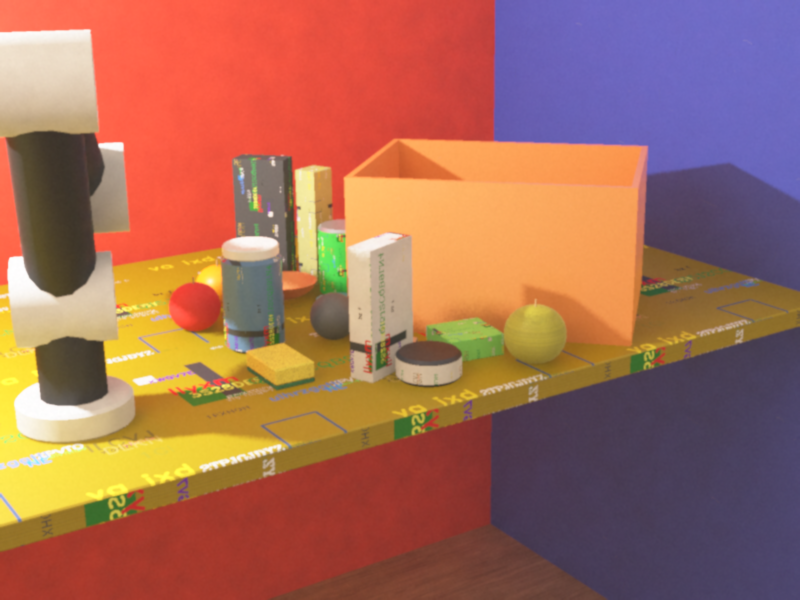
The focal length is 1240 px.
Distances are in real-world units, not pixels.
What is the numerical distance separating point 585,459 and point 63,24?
126.1 centimetres

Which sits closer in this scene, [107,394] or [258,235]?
[107,394]

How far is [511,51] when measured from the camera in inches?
94.67

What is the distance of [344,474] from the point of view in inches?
98.59

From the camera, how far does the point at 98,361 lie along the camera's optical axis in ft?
4.70

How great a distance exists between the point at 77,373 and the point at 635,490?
1.25 metres

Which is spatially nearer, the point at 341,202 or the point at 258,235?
the point at 258,235

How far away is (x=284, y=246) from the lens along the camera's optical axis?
1968mm

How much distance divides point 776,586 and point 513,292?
0.77 meters

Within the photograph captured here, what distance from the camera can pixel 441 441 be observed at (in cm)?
262.5

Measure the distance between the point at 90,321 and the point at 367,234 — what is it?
470 mm

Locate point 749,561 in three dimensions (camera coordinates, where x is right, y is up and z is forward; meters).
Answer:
(0.595, -0.445, 2.112)

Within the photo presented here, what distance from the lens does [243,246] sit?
165.9 centimetres

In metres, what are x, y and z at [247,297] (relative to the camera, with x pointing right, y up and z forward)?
(-0.203, 0.003, 1.652)

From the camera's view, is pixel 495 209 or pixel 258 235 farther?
pixel 258 235

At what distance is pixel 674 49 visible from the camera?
204.7 centimetres

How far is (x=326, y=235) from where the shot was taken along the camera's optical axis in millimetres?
1886

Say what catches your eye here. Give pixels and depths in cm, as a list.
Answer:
- box (469, 337): 164.6 cm
